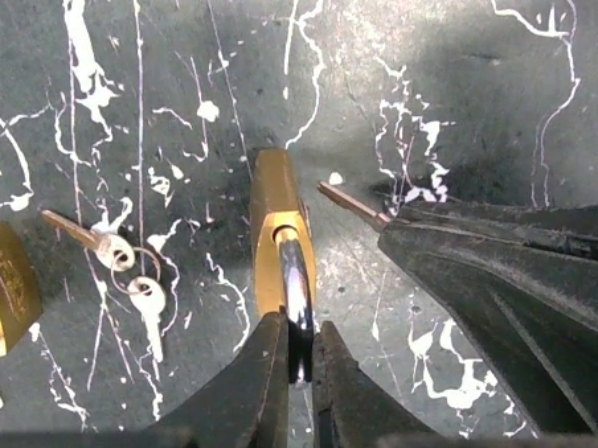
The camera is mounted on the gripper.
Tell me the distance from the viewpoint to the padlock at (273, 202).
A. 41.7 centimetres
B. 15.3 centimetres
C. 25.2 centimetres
B
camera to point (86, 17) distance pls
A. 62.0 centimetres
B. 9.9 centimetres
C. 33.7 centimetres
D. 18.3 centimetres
D
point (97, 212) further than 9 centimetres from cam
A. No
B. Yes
B
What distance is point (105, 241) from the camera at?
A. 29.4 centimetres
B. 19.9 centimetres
B
